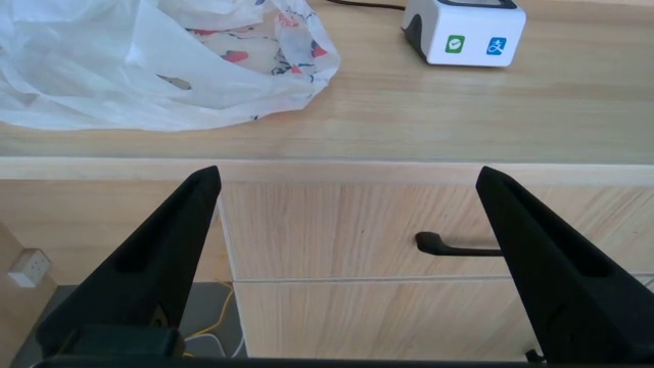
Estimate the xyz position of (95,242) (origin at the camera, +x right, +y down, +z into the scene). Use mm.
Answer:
(-648, 144, 954)

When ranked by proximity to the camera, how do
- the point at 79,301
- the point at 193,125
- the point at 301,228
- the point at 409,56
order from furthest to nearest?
the point at 409,56
the point at 301,228
the point at 193,125
the point at 79,301

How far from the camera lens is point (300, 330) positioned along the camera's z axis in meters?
0.392

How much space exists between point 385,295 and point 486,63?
10.57 inches

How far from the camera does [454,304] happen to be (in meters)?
0.372

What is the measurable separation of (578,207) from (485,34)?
0.616 feet

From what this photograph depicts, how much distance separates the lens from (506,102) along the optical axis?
294 millimetres

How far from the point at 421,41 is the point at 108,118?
301 mm

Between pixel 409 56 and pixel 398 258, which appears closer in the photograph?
pixel 398 258

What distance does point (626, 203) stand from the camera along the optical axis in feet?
0.891

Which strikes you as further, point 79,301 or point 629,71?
point 629,71

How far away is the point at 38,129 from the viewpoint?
22.3 cm

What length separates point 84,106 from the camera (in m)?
0.215

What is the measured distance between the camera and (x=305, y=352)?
1.432ft

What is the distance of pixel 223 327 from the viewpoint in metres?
1.019

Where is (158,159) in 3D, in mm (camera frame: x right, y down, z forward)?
(-101, -20, 206)

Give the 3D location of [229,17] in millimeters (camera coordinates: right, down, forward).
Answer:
(-104, -200, 376)

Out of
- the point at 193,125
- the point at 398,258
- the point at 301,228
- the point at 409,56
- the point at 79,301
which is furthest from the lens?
the point at 409,56

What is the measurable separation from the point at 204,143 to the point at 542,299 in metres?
0.200

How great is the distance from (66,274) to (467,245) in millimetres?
1218

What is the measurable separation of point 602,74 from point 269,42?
36.7 centimetres

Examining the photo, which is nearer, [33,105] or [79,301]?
[79,301]

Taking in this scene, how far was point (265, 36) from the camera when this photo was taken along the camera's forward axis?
34.9 centimetres
